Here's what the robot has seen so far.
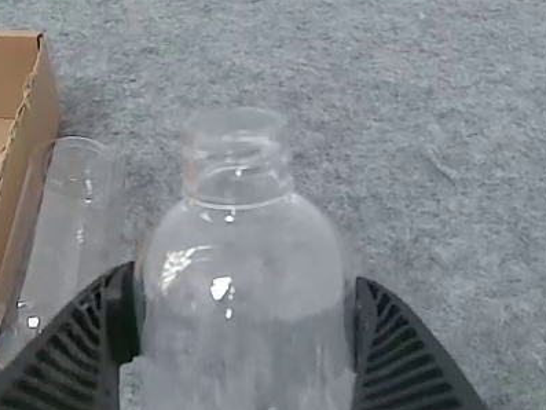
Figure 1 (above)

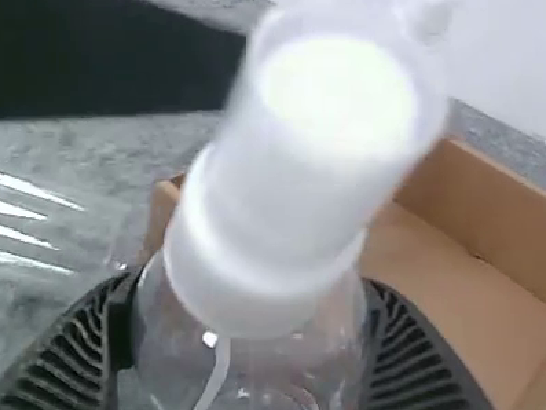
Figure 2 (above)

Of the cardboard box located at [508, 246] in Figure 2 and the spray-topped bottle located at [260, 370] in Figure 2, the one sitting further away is the cardboard box.
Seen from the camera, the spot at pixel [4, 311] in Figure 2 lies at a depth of 259 millimetres.
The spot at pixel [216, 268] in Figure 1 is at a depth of 129 millimetres.
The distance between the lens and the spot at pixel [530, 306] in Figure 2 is 338 millimetres.
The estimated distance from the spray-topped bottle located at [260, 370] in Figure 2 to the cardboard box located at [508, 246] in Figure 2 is 272 millimetres.
